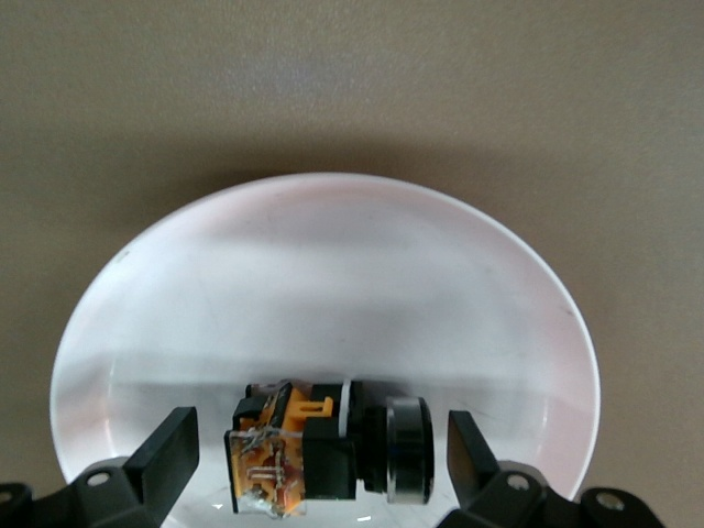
I'd like the distance from the camera to the point at (207, 512). Answer: About 17.3 cm
Which one's nearer, the point at (360, 494) or the point at (494, 39)? Answer: The point at (494, 39)
camera to the point at (89, 271) distance pls Answer: About 14.4 cm
Please report the distance between the lens and the point at (179, 187). Answer: About 13.7 cm
i need the depth for the point at (257, 331) Answer: About 15.1 cm
